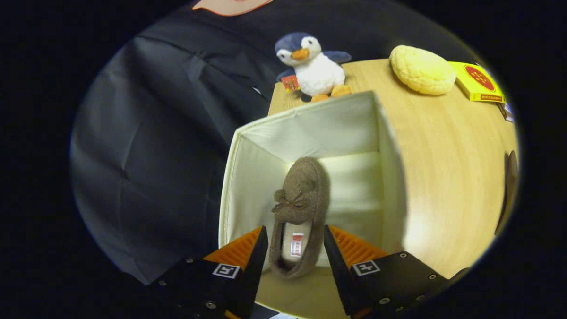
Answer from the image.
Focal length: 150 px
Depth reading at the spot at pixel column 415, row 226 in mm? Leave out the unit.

171

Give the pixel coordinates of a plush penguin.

column 313, row 67

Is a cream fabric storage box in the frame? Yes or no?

Yes.

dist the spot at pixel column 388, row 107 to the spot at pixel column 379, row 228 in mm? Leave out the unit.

294

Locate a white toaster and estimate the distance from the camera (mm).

Can't see any white toaster.

